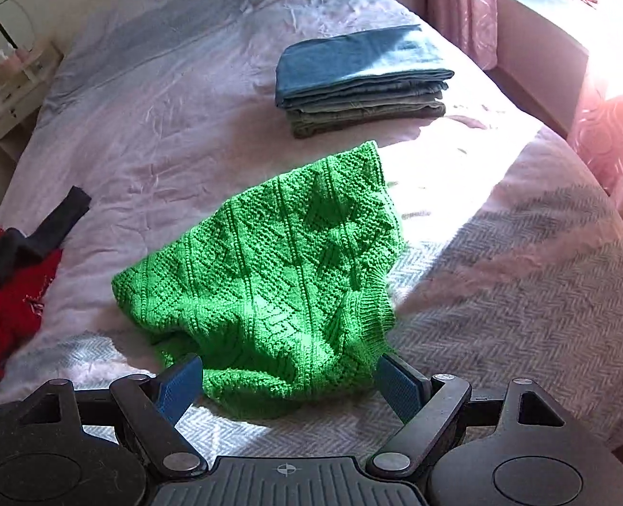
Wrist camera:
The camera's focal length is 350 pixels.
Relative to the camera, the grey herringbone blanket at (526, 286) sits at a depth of 0.377 metres.
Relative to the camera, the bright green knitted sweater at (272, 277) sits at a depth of 0.480 metres.
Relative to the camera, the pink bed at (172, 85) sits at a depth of 0.908 metres.
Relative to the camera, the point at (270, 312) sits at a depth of 0.423 metres.
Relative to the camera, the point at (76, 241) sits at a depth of 0.656 metres.
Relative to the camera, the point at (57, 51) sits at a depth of 1.482 metres.
